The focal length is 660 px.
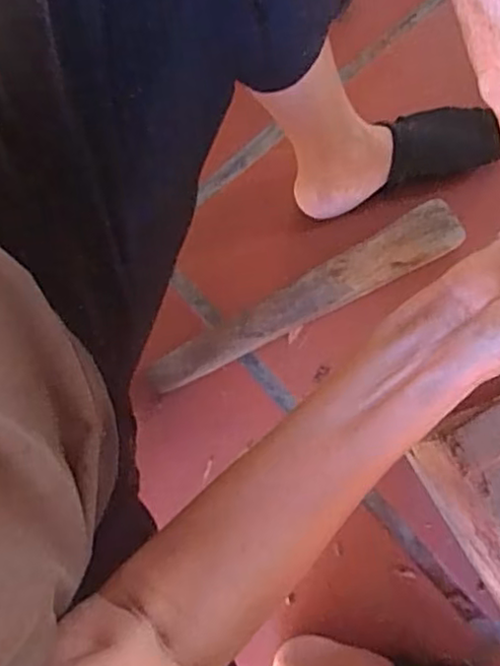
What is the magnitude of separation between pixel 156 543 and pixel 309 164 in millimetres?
385

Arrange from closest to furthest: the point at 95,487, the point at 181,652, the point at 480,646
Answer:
the point at 181,652 → the point at 95,487 → the point at 480,646

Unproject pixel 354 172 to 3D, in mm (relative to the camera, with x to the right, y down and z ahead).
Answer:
(101, -153, 615)

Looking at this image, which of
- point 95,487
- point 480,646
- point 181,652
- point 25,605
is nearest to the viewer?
point 25,605

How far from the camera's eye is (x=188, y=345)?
651 millimetres

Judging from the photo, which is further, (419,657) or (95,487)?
(419,657)

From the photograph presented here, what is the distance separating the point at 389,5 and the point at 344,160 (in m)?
0.239

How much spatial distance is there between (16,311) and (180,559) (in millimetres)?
143

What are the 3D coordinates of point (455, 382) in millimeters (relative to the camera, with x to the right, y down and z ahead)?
(98, 23, 307)

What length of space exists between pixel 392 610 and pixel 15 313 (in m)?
0.468

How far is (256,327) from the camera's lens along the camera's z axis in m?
0.644

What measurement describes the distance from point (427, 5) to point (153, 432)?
1.807ft

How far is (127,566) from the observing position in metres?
0.358

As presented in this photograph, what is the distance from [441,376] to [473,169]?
16.48 inches

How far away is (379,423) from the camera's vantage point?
1.038ft

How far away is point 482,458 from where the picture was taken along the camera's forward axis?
349 millimetres

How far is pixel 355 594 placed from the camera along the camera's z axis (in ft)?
2.034

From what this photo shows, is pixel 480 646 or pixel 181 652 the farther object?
pixel 480 646

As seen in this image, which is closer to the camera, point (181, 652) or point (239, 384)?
point (181, 652)

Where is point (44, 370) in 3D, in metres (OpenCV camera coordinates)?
(-0.098, 0.018, 0.330)

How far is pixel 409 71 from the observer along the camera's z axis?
70.3 centimetres

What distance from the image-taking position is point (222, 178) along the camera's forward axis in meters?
0.712

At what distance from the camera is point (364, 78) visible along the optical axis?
0.708 meters
